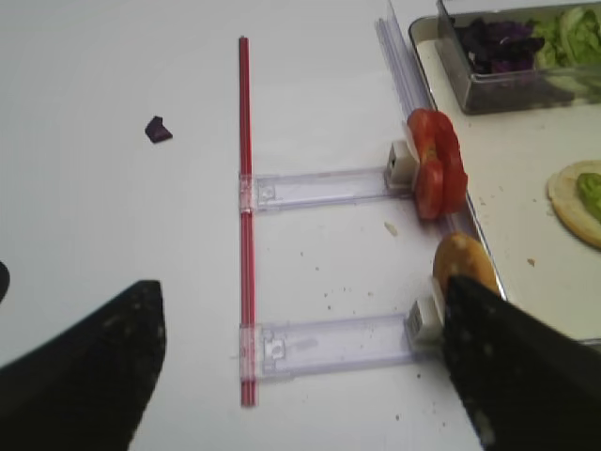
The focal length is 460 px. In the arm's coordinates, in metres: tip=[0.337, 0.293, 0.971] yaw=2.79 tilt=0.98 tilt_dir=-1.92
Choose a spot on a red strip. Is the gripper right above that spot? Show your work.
Red strip: pixel (247, 243)
Spot straight below the gripper: (302, 438)
Error right in the image ≈ -0.045 m
Error up in the image ≈ 0.145 m
Image right, in the arm's axes = (cos(yaw), sin(yaw)) = (cos(2.79), sin(2.79)) = (-0.939, 0.344)
Image up, in the arm's axes = (-sin(yaw), cos(yaw)) = (-0.344, -0.939)
Move = error right × image right + error up × image up = -0.045 × (-0.939, 0.344) + 0.145 × (-0.344, -0.939) = (-0.008, -0.152) m
Goal = tip + move = (0.337, 0.293) + (-0.008, -0.152) = (0.329, 0.141) m
Length of the move = √((-0.008)² + (-0.152)²) = 0.152 m
Lined up (within 0.02 m)? 0.152 ≥ 0.02, so no
